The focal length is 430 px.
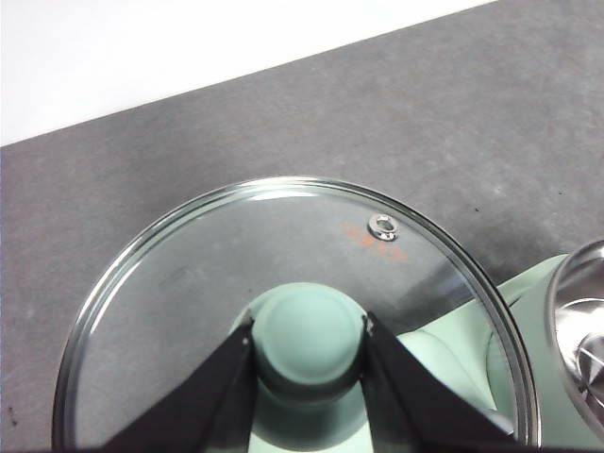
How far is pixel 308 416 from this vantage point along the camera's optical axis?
0.352ft

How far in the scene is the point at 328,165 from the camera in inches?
18.60

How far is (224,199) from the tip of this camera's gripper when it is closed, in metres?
0.072

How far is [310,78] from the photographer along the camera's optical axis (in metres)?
0.543

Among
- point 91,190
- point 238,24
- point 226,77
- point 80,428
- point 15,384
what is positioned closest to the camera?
point 80,428

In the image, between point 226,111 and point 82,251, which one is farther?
point 226,111

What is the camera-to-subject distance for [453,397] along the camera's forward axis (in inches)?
3.09

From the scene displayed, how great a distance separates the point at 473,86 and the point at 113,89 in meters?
0.433

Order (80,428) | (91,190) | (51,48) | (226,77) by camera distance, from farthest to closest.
(226,77) > (91,190) > (51,48) > (80,428)

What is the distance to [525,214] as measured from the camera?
0.459 m

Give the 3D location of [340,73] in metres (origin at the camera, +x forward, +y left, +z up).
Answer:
(0.552, -0.040, 0.198)

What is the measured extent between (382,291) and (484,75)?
1.655ft

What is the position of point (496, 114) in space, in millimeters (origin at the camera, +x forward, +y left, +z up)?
(533, -232, 139)

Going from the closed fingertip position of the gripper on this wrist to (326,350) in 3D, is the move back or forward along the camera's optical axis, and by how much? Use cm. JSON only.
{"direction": "back", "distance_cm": 1.9}

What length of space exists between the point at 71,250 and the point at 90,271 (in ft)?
0.098

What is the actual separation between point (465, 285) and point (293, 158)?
334 mm

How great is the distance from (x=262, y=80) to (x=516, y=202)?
329 mm

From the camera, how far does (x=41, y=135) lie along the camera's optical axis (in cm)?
46.3

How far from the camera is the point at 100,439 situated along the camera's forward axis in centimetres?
13.9

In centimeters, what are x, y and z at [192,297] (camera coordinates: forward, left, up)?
(17.3, 4.7, -2.9)

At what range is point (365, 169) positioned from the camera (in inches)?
18.65

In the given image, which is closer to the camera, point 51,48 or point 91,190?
point 51,48

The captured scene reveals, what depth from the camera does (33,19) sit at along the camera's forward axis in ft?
1.188

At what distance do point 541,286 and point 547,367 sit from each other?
57 millimetres

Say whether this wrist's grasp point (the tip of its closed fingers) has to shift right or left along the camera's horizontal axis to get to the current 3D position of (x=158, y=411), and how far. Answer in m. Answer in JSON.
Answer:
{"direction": "left", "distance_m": 0.028}

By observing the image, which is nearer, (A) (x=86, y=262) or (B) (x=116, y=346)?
(B) (x=116, y=346)

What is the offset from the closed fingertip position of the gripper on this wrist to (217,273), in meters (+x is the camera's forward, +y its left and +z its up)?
(0.051, 0.038, 0.011)
